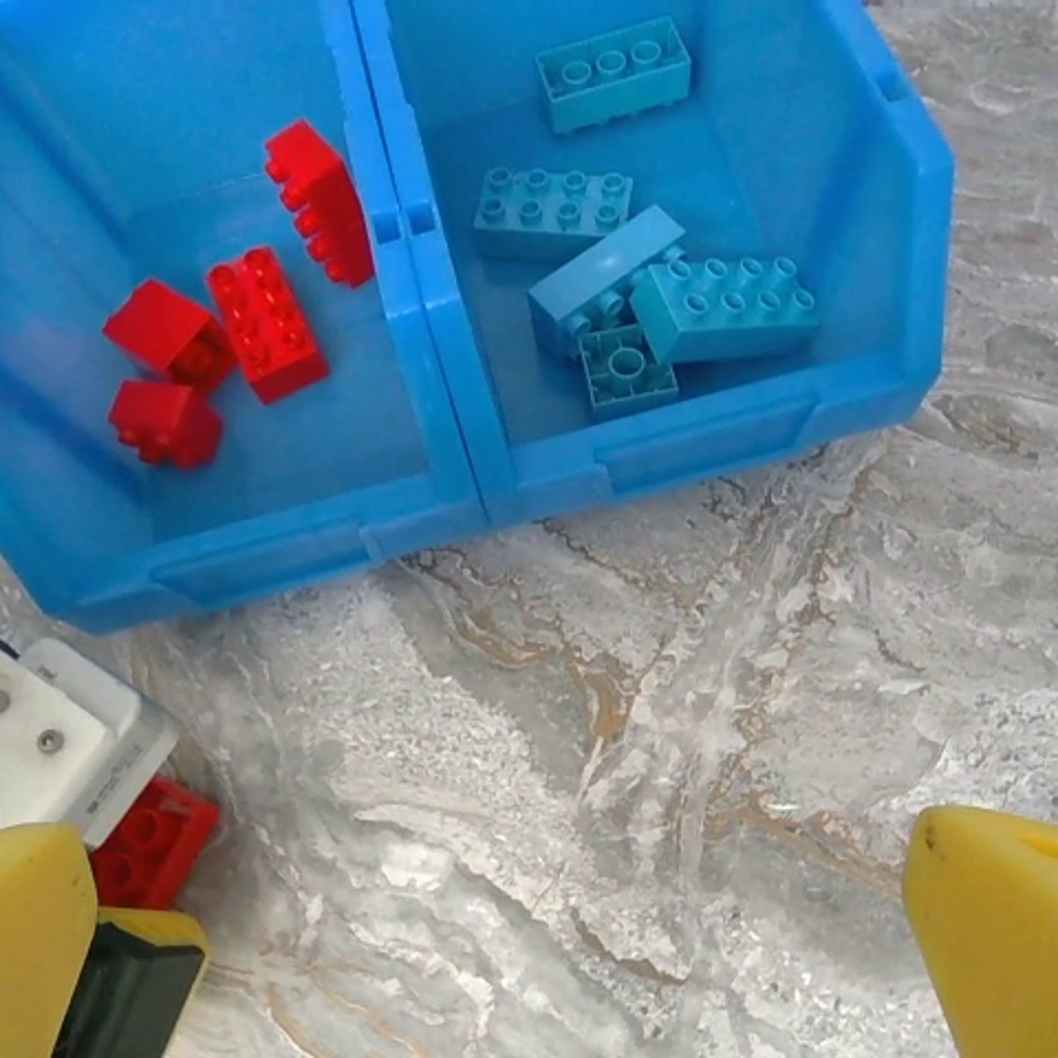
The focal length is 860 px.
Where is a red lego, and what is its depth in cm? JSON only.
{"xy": [276, 347], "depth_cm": 35.5}
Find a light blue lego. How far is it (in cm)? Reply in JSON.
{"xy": [624, 71], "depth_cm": 38.6}
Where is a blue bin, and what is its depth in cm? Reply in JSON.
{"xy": [805, 153], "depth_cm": 30.1}
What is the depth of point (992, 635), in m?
0.294
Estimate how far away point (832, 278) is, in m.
0.306
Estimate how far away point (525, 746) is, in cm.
30.3
